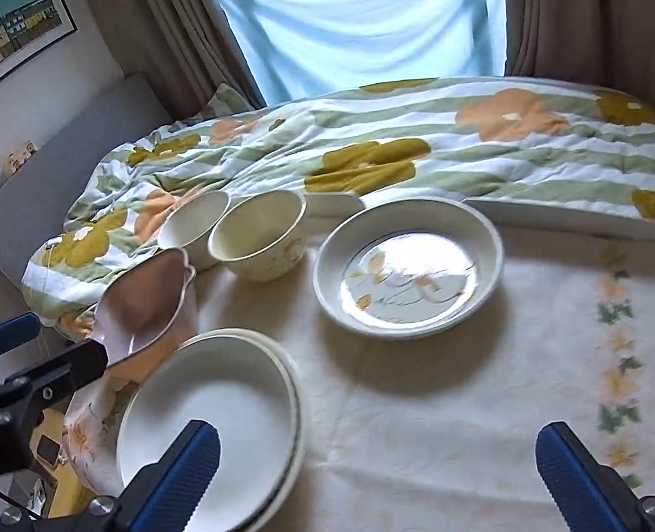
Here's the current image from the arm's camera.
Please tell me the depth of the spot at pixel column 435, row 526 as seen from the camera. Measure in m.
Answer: 0.19 meters
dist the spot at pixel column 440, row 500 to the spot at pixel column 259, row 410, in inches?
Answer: 6 inches
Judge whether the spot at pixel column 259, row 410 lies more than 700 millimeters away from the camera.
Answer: no
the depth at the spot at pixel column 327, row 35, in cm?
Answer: 137 centimeters
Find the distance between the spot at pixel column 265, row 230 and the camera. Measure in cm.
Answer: 44 centimeters
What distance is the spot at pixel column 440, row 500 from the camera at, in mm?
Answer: 203 millimeters
